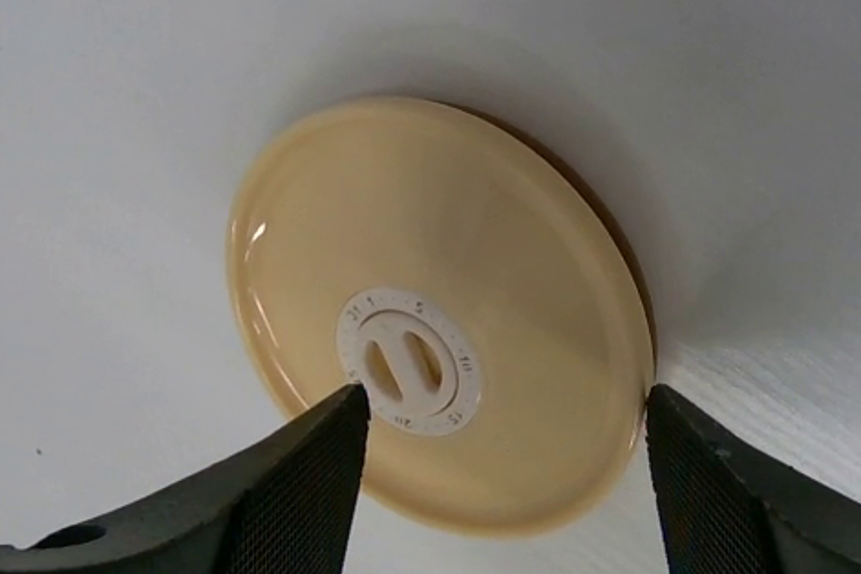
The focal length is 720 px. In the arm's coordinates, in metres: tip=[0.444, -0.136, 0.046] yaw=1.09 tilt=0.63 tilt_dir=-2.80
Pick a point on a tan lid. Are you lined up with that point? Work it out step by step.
Tan lid: at (417, 262)
Going straight down, the gripper lands at: (541, 353)
Gap right in the picture ≈ -0.033 m
Gap up in the picture ≈ 0.016 m
Picture right, in the arm's axes = (cos(yaw), sin(yaw)) = (cos(1.09), sin(1.09)) = (0.462, 0.887)
Picture up, in the arm's axes = (-sin(yaw), cos(yaw)) = (-0.887, 0.462)
Move = gap right × picture right + gap up × picture up = -0.033 × (0.462, 0.887) + 0.016 × (-0.887, 0.462) = (-0.029, -0.022) m
Goal = tip + move = (0.444, -0.136) + (-0.029, -0.022) = (0.415, -0.158) m
Distance to move = √((-0.029)² + (-0.022)²) = 0.036 m
Lined up (within 0.02 m)? 0.036 ≥ 0.02, so no
